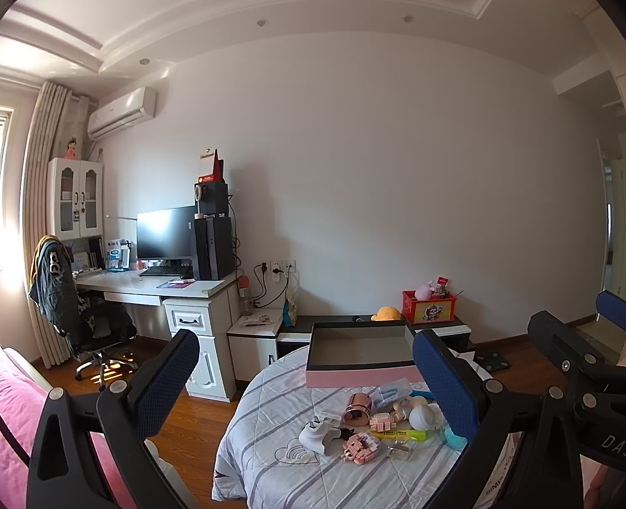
Which of these is closer to the viewer: pixel x=393, y=234 or pixel x=421, y=412?

pixel x=421, y=412

Distance from camera to pixel x=190, y=416: does it exceed 2 ft?

yes

Guess how far pixel x=378, y=182 is from the lens. Measure in feet. Digits only.

5

Find the distance between pixel x=508, y=166 and the camera. Measure in feet. Digits only.

5

how far pixel x=421, y=412 from pixel x=526, y=253
Measure in feet. Digits only.

7

